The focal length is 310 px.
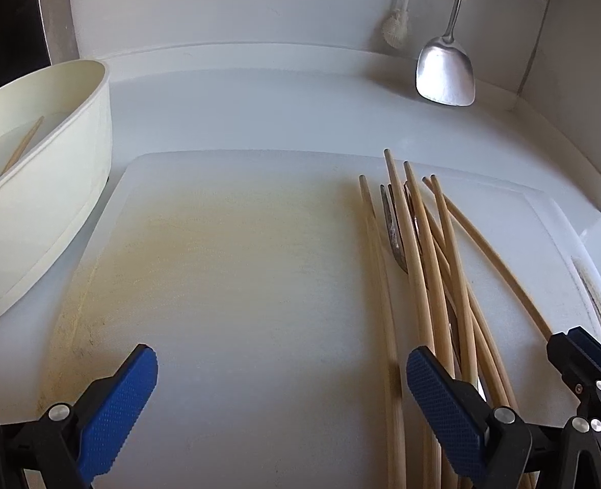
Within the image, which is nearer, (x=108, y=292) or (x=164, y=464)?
(x=164, y=464)

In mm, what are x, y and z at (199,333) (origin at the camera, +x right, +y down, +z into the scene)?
(-44, 38, 126)

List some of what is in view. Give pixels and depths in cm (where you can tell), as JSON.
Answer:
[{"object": "bare board", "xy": [232, 251], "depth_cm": 15.7}, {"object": "steel spatula", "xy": [446, 72], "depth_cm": 33.6}, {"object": "white brush", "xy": [395, 29], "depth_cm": 35.2}, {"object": "cream oval tub", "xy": [2, 236]}]

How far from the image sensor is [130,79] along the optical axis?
35.8cm

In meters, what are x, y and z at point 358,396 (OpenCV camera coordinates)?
(0.024, 0.061, 0.115)

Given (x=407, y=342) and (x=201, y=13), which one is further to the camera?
(x=201, y=13)

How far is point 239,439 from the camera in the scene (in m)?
0.099

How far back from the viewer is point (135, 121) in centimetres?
26.5

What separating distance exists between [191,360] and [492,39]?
59.2 cm

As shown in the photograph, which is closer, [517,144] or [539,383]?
[539,383]

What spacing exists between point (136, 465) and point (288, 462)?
0.060m

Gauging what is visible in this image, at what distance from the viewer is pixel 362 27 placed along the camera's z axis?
0.364 meters

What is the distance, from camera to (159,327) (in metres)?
0.126

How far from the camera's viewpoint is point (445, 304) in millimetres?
133

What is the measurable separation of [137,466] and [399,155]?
0.279m

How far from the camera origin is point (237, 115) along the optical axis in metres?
0.277

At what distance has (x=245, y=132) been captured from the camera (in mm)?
254

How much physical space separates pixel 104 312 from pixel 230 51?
1.266 feet
